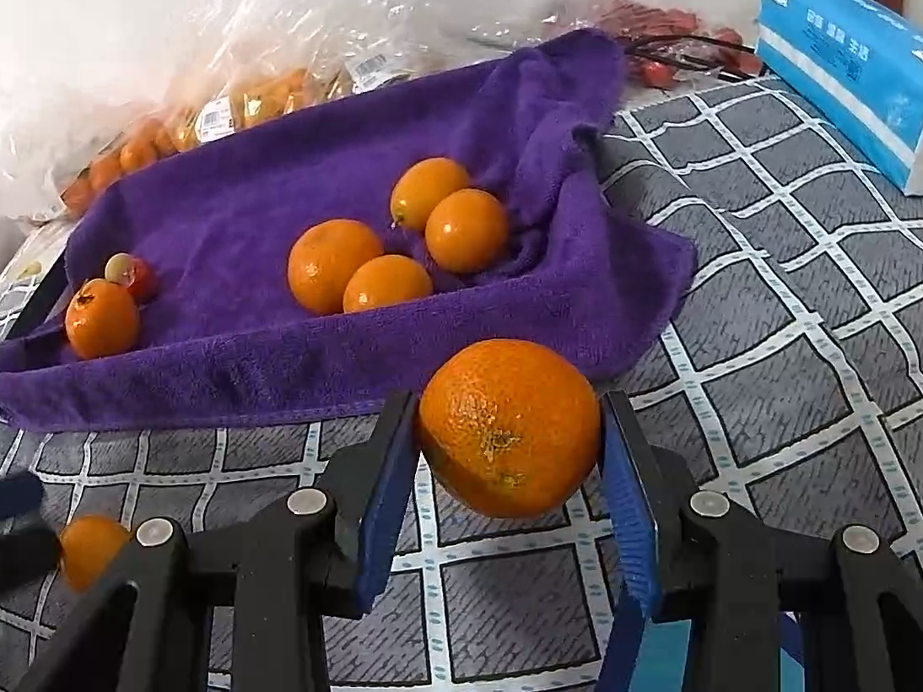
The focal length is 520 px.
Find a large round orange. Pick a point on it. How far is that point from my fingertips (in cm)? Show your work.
Where the fingertips would meet: pixel (514, 416), depth ≈ 12.9 cm
Large round orange: pixel (510, 419), depth ≈ 10.1 cm
Forward = object depth - fingertip depth = 10.1 - 12.9 = -2.8 cm
Right of the fingertips ≈ -0.1 cm
Down from the fingertips ≈ -0.7 cm
Distance = sqrt(forward^2 + right^2 + down^2) = sqrt((-2.8)^2 + (-0.1)^2 + (-0.7)^2) = 2.9 cm
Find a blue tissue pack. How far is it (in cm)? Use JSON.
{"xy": [913, 103], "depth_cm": 16.5}
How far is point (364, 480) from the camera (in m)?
0.083
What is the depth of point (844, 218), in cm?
17.8
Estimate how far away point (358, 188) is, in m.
0.278
